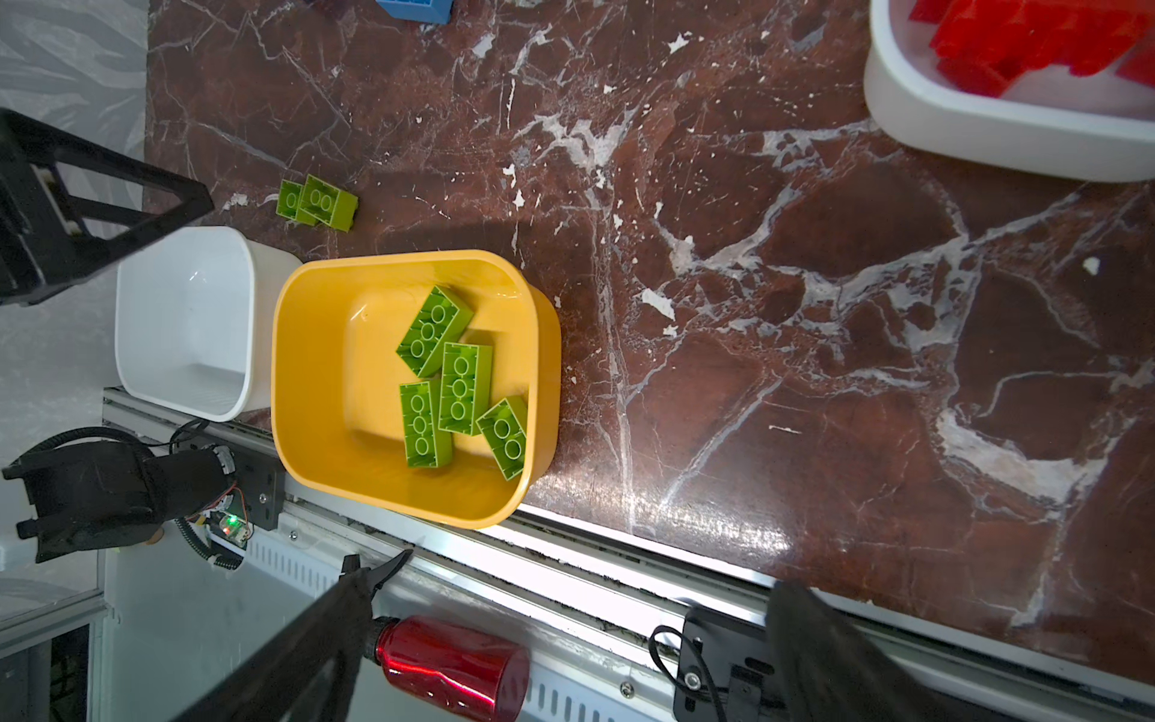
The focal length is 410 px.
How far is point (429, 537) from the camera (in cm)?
35.1
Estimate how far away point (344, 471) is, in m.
0.332
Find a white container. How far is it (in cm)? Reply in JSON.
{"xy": [198, 287], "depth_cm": 48.5}
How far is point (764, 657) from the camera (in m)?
0.239
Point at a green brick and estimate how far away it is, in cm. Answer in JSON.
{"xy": [467, 364], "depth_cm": 31.2}
